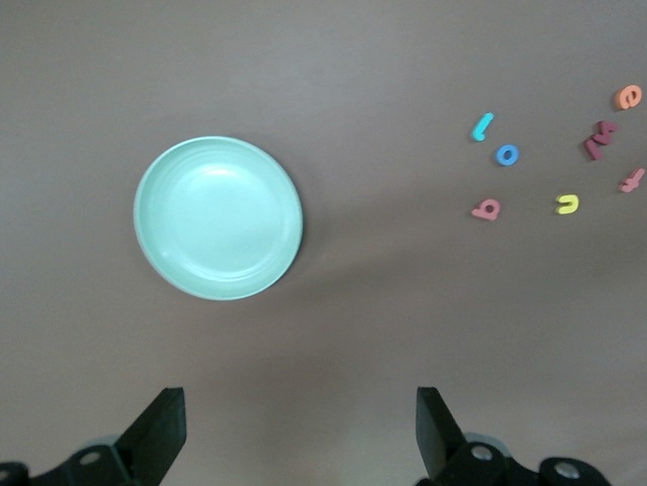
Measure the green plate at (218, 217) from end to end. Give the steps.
True span ≈ 20.0 cm
Opposite edges: (133, 218), (302, 218)
Span in pixels = 302 − 133 = 169 px
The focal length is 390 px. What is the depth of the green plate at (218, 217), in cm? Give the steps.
Distance = focal length × true span ÷ span in pixels = 390 × 20.0 ÷ 169 = 46.2 cm
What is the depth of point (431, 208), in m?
0.493
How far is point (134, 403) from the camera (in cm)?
55.7
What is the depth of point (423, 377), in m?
0.556
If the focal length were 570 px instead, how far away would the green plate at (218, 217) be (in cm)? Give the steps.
Distance = focal length × true span ÷ span in pixels = 570 × 20.0 ÷ 169 = 67.5 cm
